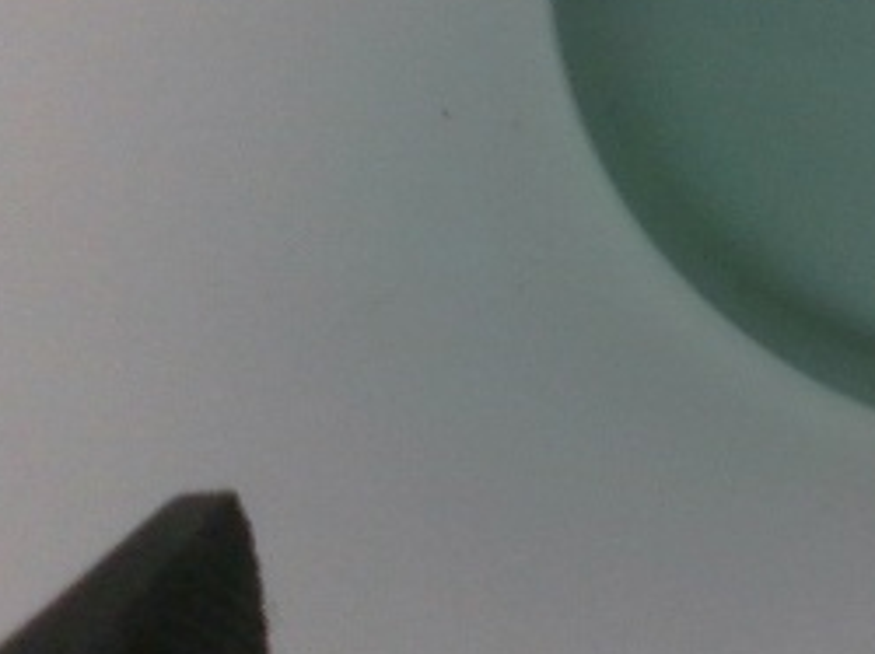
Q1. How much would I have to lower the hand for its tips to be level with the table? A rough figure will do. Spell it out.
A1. sixteen centimetres

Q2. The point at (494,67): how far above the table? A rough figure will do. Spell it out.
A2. zero centimetres

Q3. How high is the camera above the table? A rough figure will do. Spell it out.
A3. twenty-eight centimetres

